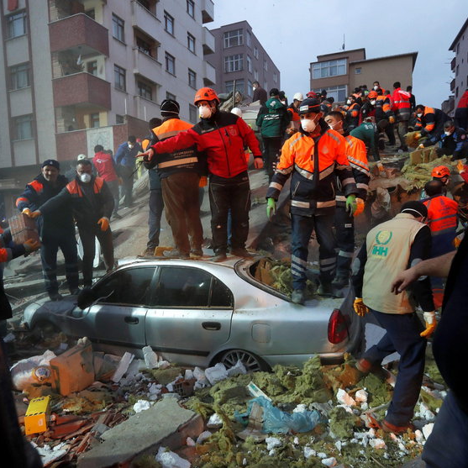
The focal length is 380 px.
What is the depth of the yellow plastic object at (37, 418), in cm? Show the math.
Opposite edges: (37, 397), (35, 435)
Actual size ≈ 31.9 cm
Size in the image = √((37 − 35)² + (435 − 397)²) = 38 px
Distance from the camera = focal length × actual size ÷ size in the image = 380 × 31.9 ÷ 38 = 319.0 cm
